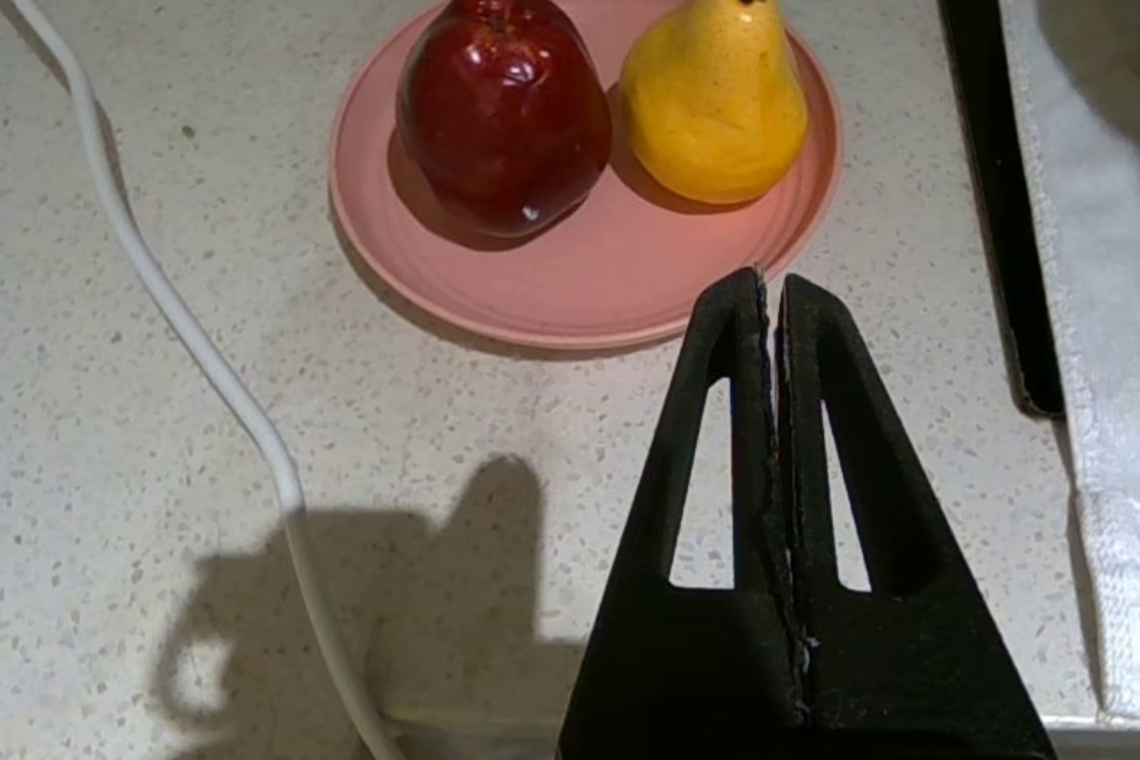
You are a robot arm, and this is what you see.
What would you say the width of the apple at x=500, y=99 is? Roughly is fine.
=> 69 millimeters
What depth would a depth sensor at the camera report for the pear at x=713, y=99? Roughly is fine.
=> 318 millimeters
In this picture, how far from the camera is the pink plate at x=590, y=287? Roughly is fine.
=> 339 millimeters
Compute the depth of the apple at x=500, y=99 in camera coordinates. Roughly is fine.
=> 301 millimeters
